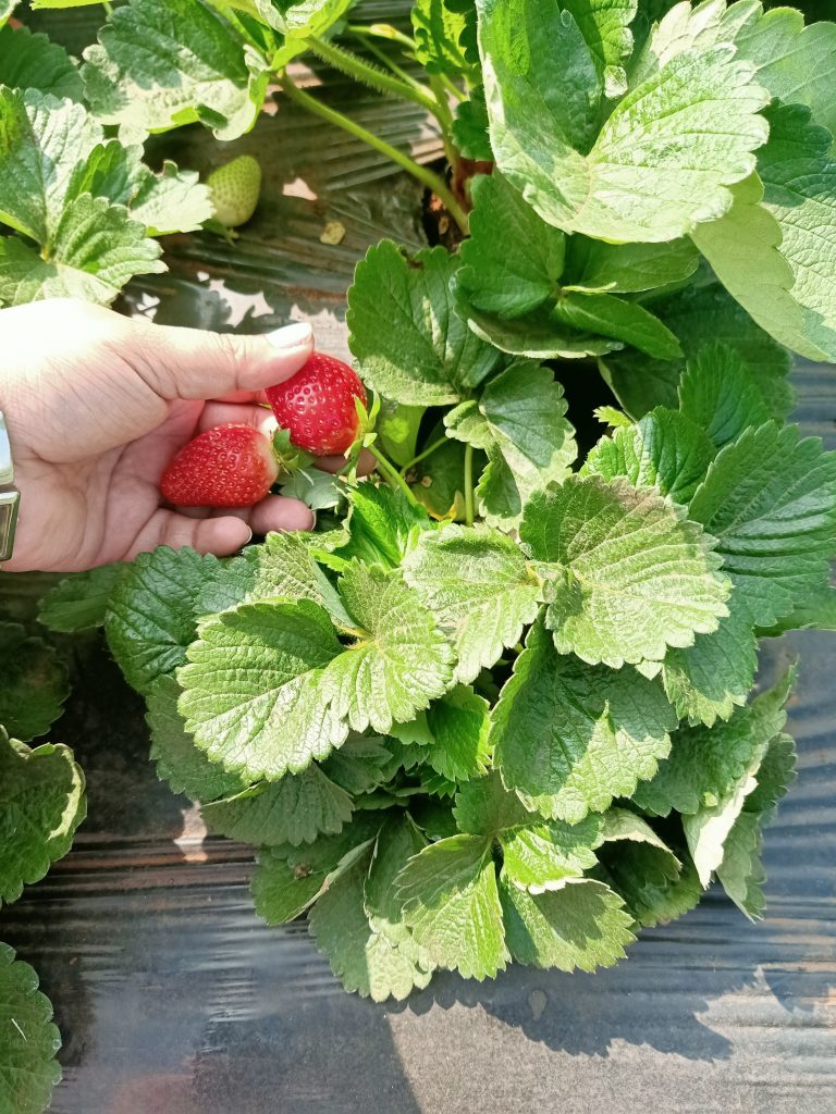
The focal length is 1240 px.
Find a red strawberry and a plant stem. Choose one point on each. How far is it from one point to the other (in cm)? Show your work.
Red strawberry: at (221, 469), depth ≈ 42.9 cm
Plant stem: at (379, 147), depth ≈ 47.3 cm
Offset across the image ≈ 13.7 cm
Depth offset = 47.3 - 42.9 = 4.4 cm
Total distance = sqrt(offset across the image^2 + depth offset^2) = sqrt(13.7^2 + 4.4^2) = 14.4 cm
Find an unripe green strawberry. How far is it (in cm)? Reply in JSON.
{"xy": [235, 190], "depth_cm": 48.7}
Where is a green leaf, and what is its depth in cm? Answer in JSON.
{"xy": [309, 676], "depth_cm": 39.2}
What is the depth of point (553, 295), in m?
0.410
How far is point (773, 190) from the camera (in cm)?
36.4
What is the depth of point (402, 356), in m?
0.422
